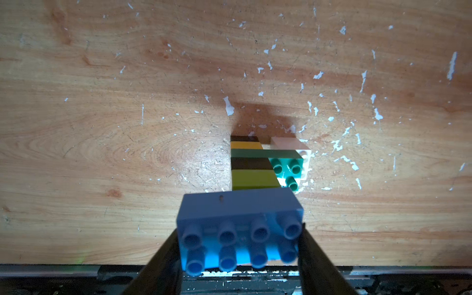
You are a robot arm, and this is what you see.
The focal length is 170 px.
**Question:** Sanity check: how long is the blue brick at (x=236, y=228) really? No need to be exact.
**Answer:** Judging from the image, the blue brick at (x=236, y=228) is about 59 millimeters long.

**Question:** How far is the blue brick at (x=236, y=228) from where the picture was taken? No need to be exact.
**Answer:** In this image, the depth of the blue brick at (x=236, y=228) is roughly 81 millimeters.

